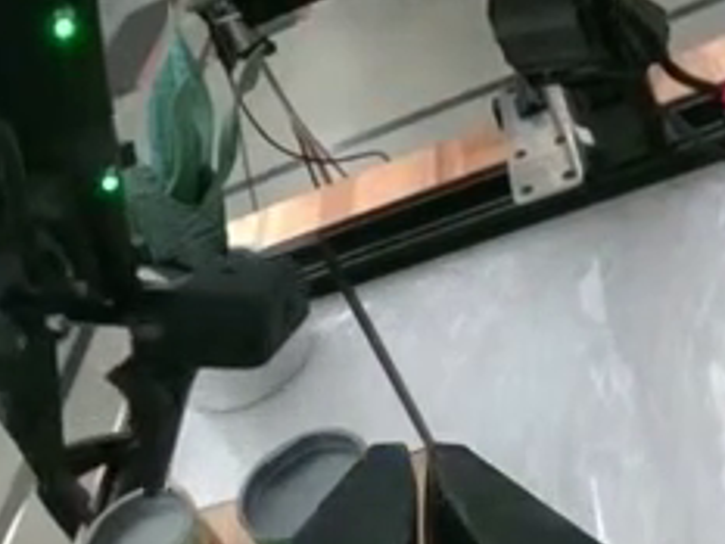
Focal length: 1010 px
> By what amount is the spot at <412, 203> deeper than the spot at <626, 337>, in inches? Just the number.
8.1
